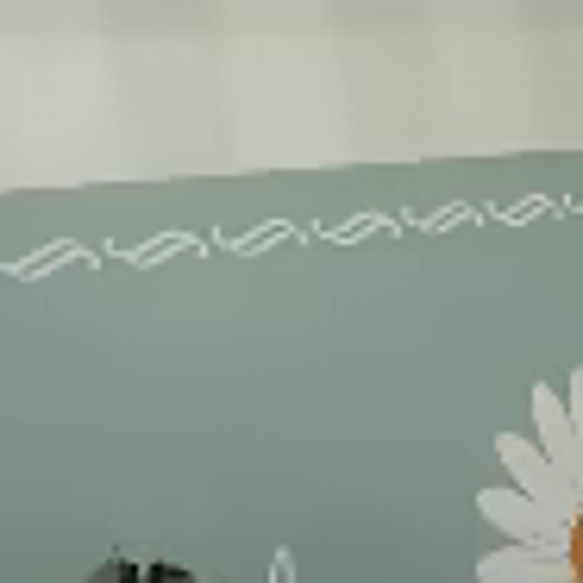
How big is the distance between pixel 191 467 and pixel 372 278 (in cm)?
8.5

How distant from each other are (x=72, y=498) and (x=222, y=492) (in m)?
0.046

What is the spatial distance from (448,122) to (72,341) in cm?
15.1

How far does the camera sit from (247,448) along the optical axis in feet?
1.355

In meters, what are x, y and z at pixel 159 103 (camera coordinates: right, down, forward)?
(-0.036, -0.051, 0.414)

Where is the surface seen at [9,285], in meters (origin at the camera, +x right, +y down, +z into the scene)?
(-0.071, -0.002, 0.379)

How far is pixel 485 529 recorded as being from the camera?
45.8cm

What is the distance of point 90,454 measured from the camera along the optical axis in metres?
0.385

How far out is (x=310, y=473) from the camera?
424 millimetres

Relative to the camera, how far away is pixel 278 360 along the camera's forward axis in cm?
42.4

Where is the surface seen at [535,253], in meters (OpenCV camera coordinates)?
(0.077, -0.012, 0.488)

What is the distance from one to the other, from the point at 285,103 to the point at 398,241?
54 millimetres

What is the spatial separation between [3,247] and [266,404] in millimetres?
88

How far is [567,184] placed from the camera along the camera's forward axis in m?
0.501

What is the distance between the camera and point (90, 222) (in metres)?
0.395

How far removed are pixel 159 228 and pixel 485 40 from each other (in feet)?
0.461

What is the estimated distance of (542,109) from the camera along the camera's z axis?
0.499 metres

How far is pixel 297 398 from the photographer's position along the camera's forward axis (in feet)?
1.397
